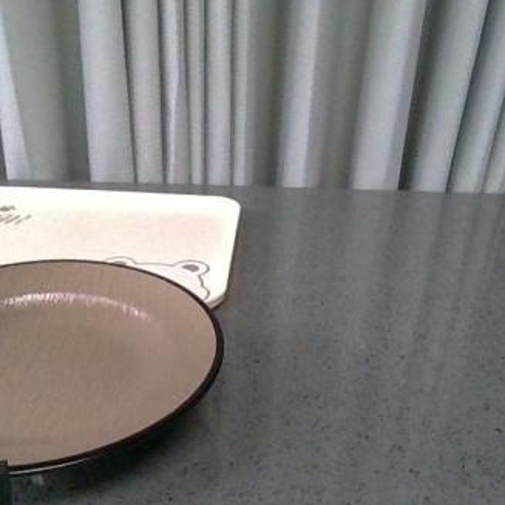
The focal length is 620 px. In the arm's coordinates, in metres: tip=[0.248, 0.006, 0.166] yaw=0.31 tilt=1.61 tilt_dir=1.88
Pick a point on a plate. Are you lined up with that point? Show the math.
Plate: at (37, 366)
Spot straight below the gripper: below the picture
Error right in the picture ≈ -0.114 m
Error up in the picture ≈ 0.263 m
Picture right, in the arm's axes = (cos(yaw), sin(yaw)) = (cos(0.31), sin(0.31)) = (0.952, 0.305)
Picture up, in the arm's axes = (-sin(yaw), cos(yaw)) = (-0.305, 0.952)
Move = error right × picture right + error up × picture up = -0.114 × (0.952, 0.305) + 0.263 × (-0.305, 0.952) = (-0.189, 0.216) m
Goal = tip + move = (0.248, 0.006) + (-0.189, 0.216) = (0.059, 0.222) m
Distance to move = √((-0.189)² + 0.216²) = 0.287 m
Lined up (within 0.02 m)? 0.287 ≥ 0.02, so no
